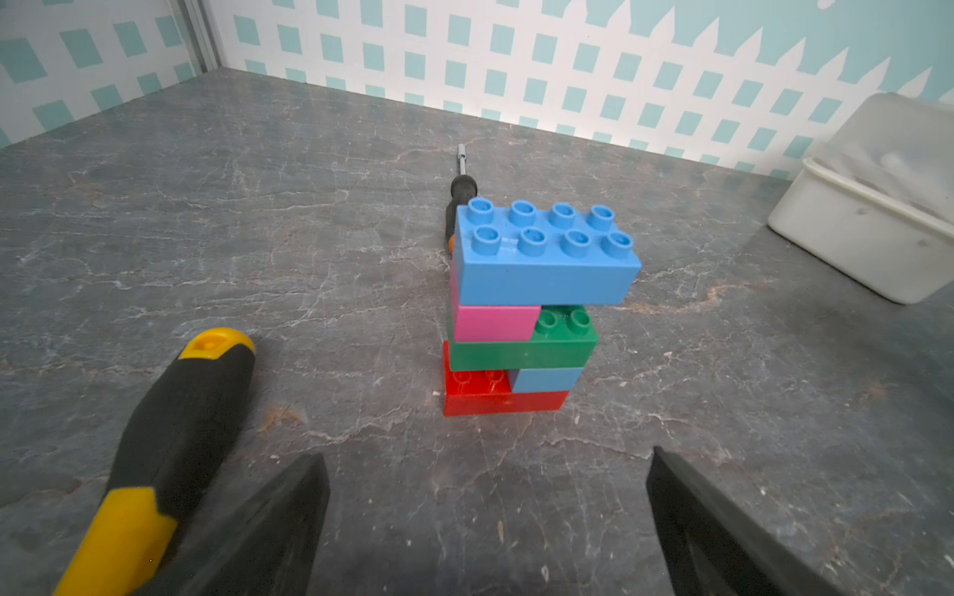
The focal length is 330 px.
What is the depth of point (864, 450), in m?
0.195
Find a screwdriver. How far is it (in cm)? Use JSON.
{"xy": [180, 433], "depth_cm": 11.9}
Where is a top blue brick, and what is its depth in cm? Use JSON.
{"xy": [531, 257], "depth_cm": 11.1}
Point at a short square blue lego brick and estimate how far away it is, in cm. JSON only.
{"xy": [528, 379], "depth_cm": 15.6}
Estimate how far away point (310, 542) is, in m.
0.088
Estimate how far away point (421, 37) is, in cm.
45.7
